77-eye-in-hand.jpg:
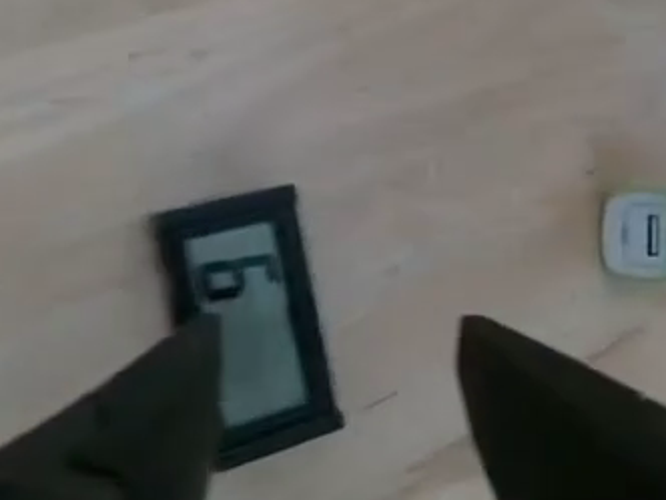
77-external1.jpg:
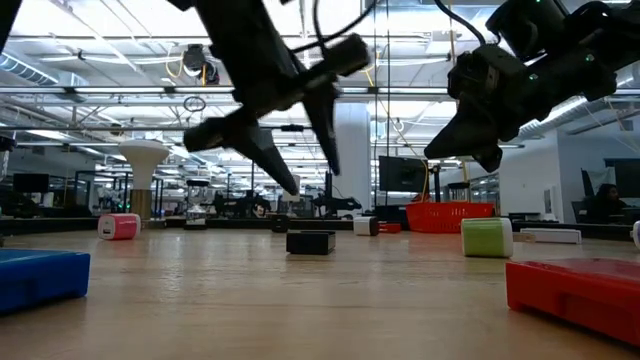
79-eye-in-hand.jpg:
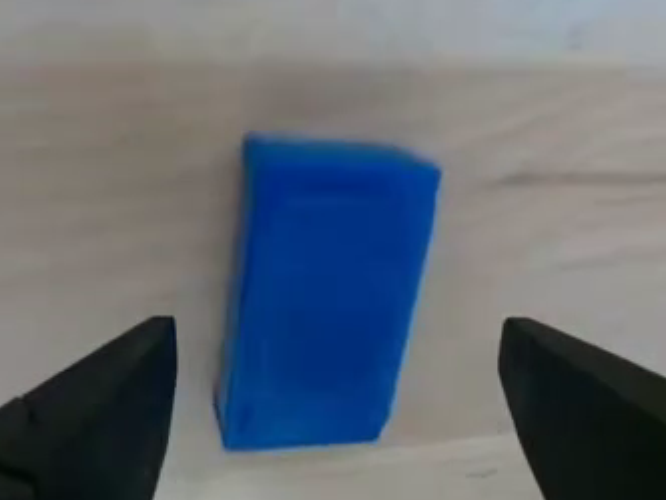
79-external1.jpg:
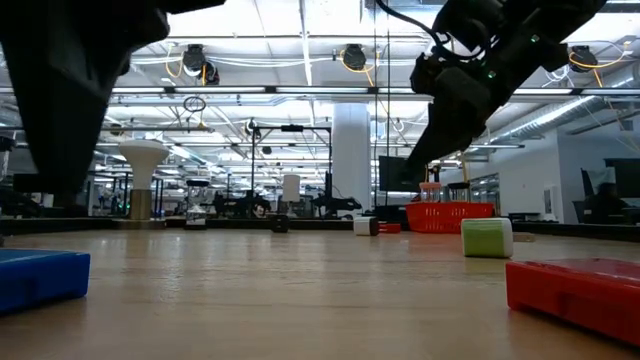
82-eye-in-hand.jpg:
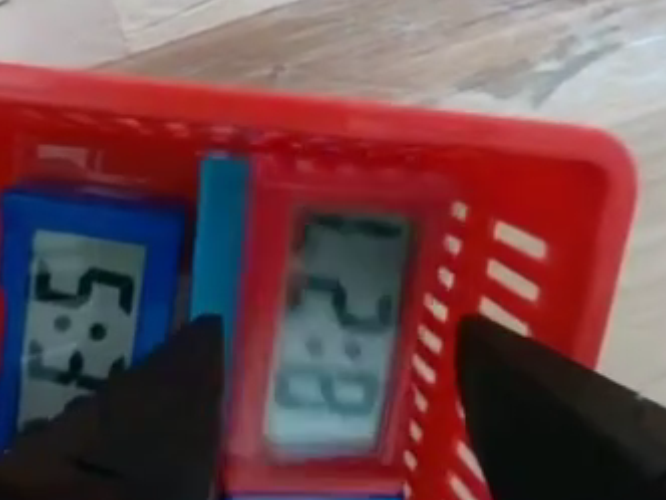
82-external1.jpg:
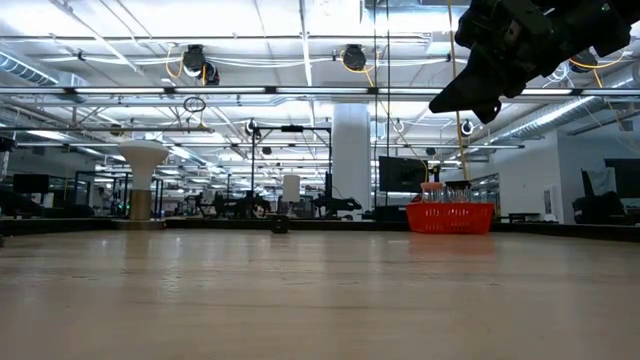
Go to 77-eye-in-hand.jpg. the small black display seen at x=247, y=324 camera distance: 0.149m.
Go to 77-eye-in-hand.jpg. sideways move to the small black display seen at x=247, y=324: Left: 0.017m.
